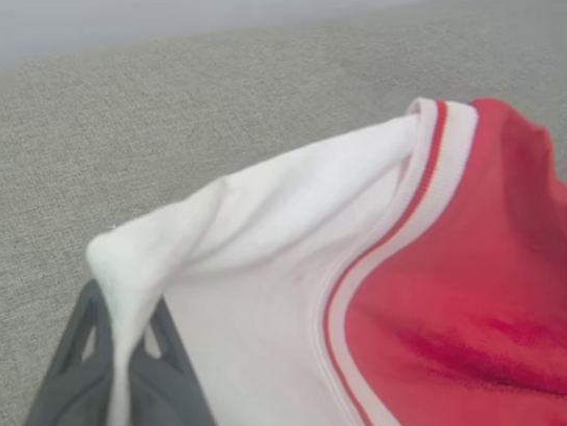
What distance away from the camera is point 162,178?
0.858 feet

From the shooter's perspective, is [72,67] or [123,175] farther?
[72,67]

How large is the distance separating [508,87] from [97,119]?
0.29m

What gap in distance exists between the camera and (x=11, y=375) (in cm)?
17.5

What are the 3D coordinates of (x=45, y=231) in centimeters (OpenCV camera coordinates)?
(-10.8, 0.7, 22.0)

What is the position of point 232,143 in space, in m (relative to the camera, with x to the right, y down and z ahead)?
(-0.029, -0.039, 0.292)

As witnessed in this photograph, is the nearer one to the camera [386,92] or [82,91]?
[82,91]

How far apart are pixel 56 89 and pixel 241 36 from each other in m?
0.14

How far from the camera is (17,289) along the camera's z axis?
0.20 meters

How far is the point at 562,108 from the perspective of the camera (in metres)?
0.41

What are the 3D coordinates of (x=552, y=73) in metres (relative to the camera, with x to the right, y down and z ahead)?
(0.194, -0.102, 0.444)

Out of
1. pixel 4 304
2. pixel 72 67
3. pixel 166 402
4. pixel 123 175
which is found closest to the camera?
pixel 166 402

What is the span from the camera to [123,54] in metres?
0.33

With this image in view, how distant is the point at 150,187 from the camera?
25.5 centimetres

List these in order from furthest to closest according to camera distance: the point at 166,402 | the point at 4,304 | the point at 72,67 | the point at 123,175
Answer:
1. the point at 72,67
2. the point at 123,175
3. the point at 4,304
4. the point at 166,402

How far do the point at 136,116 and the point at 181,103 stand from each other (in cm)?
3.1

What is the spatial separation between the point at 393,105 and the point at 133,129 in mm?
166

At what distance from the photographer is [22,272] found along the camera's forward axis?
0.667 ft

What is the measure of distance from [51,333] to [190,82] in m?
0.19

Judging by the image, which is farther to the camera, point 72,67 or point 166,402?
point 72,67

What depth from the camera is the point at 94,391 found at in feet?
0.23

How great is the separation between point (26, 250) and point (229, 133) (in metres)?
0.13

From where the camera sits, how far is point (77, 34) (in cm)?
47.9
